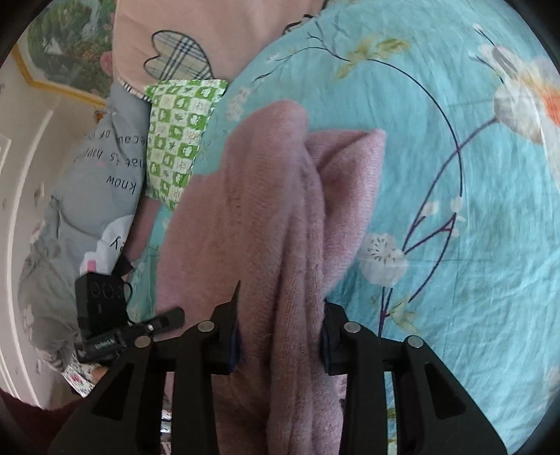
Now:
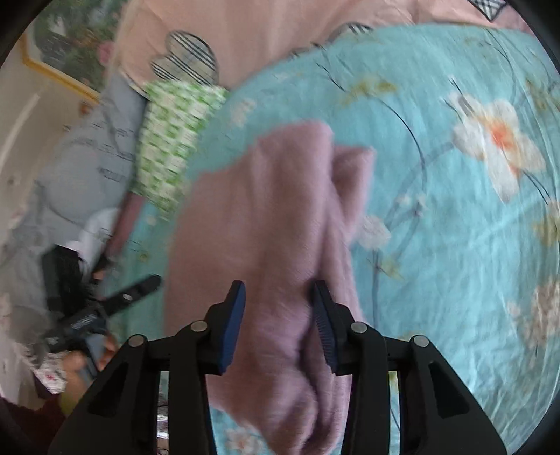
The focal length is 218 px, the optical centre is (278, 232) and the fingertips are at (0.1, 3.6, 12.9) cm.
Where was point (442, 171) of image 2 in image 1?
[486, 159]
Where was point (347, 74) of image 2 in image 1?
[343, 38]
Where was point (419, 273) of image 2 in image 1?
[443, 326]
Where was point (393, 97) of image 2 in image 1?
[404, 56]
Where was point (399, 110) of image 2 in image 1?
[414, 72]
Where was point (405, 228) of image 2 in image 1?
[430, 252]
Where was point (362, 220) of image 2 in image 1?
[370, 241]
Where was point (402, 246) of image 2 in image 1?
[423, 281]
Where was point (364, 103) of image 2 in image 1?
[366, 70]
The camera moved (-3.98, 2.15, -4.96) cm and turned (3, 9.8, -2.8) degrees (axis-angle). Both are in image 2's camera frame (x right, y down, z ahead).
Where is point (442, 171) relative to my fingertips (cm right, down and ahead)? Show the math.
Same point in image 1: (486, 159)
Lens distortion: too large to triangulate
Depth ≈ 13.3 cm
Right of the camera ≈ 13.2 cm
Down from the camera ≈ -4.9 cm
From the fingertips = (right, down, depth) - fingertips = (13.2, -4.9, 13.3) - (0.1, 3.6, 12.9) = (13.1, -8.5, 0.4) cm
Would the fingertips close on that exact spot? no
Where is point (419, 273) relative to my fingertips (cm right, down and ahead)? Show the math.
Same point in image 1: (443, 326)
Lens distortion: too large to triangulate
Depth ≈ 13.1 cm
Right of the camera ≈ 10.1 cm
Down from the camera ≈ 3.0 cm
From the fingertips = (right, down, depth) - fingertips = (10.1, 3.0, 13.1) - (0.1, 3.6, 12.9) = (10.0, -0.6, 0.2) cm
Would the fingertips close on that exact spot? no
